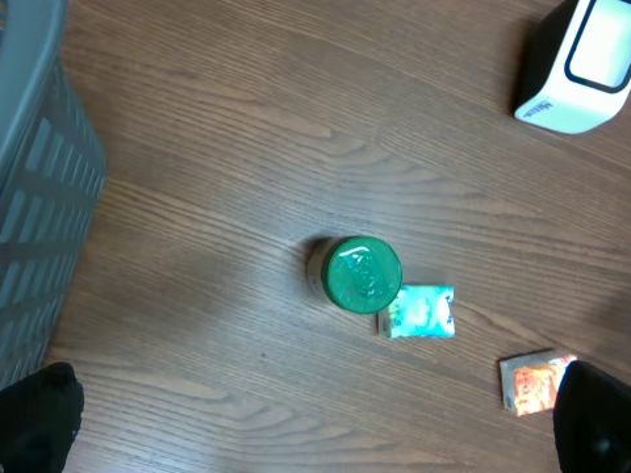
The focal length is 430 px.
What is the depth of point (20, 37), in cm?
13.6
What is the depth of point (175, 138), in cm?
41.6
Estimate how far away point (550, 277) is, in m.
0.47
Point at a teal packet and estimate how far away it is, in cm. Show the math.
Position in the image: (417, 315)
Opposite edges: (415, 285), (416, 335)
Apparent size = √((416 - 415)² + (335 - 285)²) = 50 px
True size ≈ 4.8 cm
Depth = focal length · true size / apparent size = 430 · 4.8 / 50 = 41.3 cm
